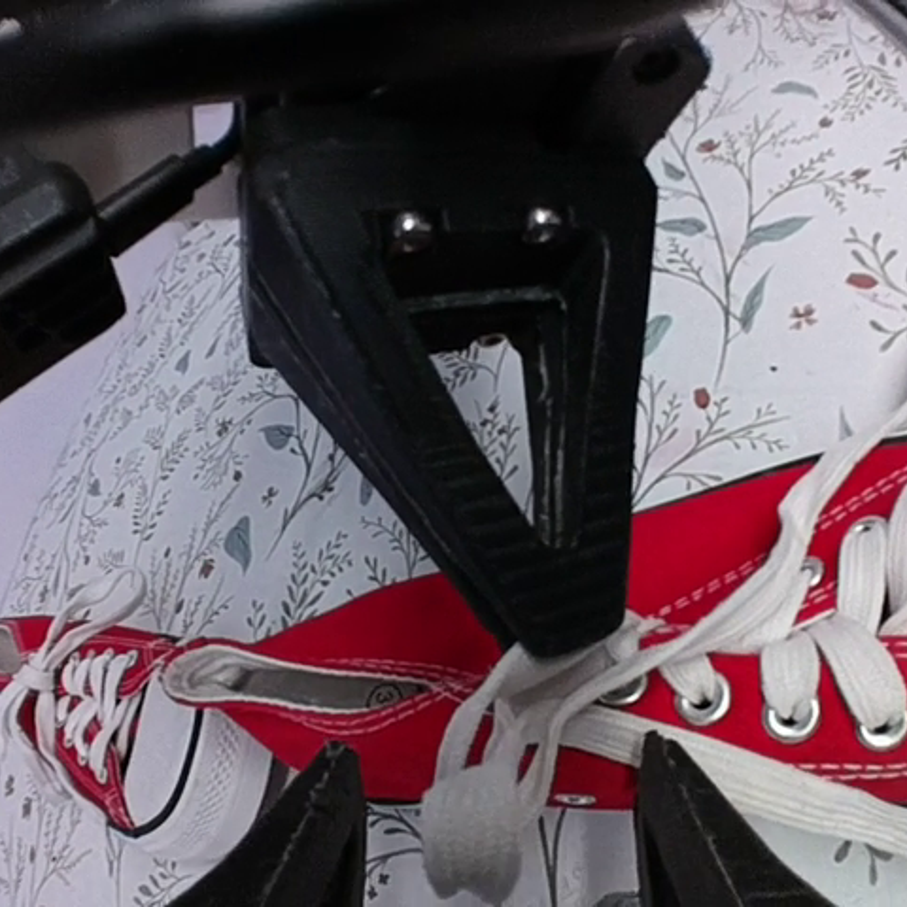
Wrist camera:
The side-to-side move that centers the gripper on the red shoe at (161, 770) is 11 cm to the left.
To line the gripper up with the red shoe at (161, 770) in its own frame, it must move 8 cm down.
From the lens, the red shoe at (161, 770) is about 17 cm away.
